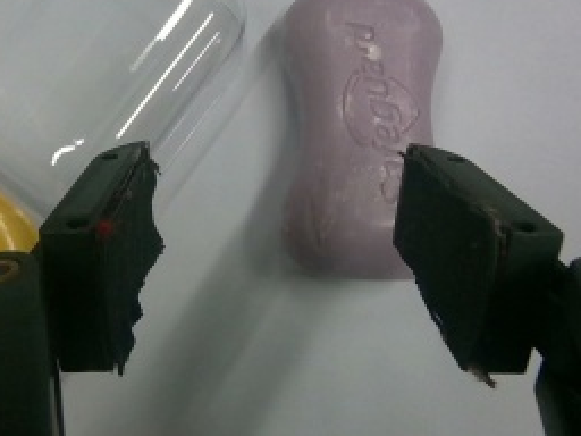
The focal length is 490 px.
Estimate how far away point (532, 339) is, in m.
0.07
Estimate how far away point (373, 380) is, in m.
0.15
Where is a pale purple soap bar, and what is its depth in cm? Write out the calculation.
Location: (364, 30)
Opposite edges: (302, 132), (430, 132)
Size in pixels = 430 − 302 = 128 px
True size ≈ 3.6 cm
Distance from the camera = focal length × true size ÷ size in pixels = 490 × 3.6 ÷ 128 = 13.8 cm
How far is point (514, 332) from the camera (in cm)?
7.2
